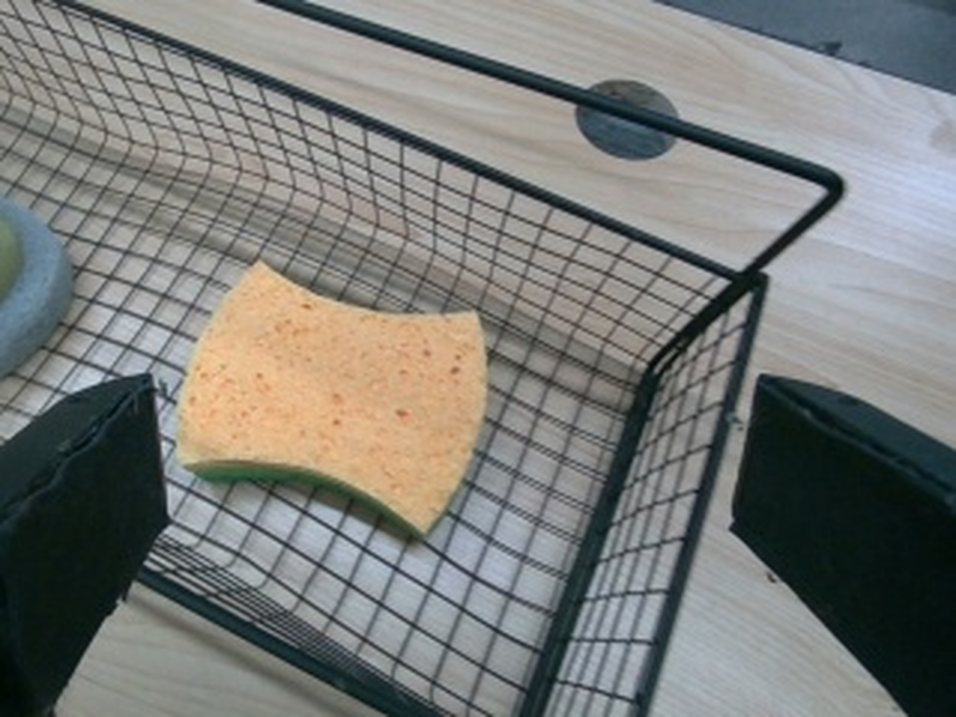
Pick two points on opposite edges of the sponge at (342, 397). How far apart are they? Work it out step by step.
Physical size ≈ 9.8 cm
Endpoints: (194, 357), (477, 434)
Apparent size = √((477 − 194)² + (434 − 357)²) = 293 px
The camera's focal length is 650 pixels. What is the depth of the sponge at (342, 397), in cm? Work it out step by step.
Distance = focal length × physical size ÷ apparent size = 650 × 9.8 ÷ 293 = 21.7 cm
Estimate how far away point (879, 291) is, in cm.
26.9
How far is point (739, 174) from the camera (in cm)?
29.2
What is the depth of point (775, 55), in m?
0.324
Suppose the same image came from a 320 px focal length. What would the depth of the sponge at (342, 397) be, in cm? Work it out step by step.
Distance = focal length × physical size ÷ apparent size = 320 × 9.8 ÷ 293 = 10.7 cm
